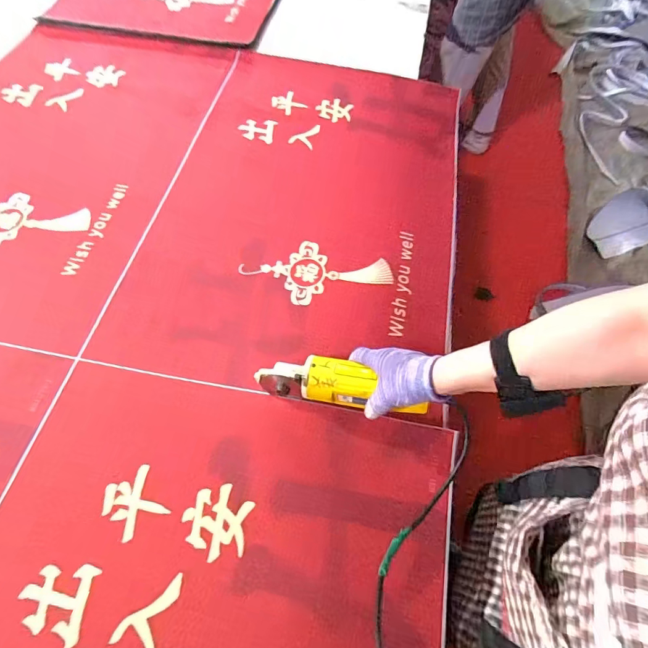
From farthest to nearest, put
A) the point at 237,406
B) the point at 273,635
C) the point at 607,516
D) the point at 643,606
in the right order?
the point at 237,406
the point at 273,635
the point at 607,516
the point at 643,606

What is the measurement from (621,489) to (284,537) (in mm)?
413

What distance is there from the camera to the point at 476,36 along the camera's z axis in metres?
1.262

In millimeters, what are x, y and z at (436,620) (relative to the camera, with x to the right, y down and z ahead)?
(141, 371, 509)

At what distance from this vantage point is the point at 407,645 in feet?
1.593

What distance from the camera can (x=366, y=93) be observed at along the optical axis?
94.7cm

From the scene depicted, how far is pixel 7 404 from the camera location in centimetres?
59.5

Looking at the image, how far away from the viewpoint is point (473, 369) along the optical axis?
17.12 inches

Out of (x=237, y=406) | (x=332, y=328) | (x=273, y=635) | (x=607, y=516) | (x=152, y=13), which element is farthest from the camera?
(x=152, y=13)

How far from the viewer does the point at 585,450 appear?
2.183 feet

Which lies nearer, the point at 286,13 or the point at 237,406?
the point at 237,406

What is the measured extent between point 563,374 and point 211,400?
462 millimetres

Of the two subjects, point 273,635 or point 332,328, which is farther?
point 332,328

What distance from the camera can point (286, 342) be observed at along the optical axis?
2.094ft

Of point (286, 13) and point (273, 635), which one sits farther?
point (286, 13)

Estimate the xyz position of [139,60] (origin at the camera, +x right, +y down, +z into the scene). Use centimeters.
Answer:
(-45.6, -65.5, 94.1)

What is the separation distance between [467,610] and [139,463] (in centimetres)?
52.2

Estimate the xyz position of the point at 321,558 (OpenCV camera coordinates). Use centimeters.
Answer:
(-0.2, 29.9, 51.9)

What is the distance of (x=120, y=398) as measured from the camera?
0.605m

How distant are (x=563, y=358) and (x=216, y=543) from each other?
1.533ft

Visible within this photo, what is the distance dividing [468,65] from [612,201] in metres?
0.848

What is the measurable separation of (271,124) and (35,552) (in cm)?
87.4

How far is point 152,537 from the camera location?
1.714 ft
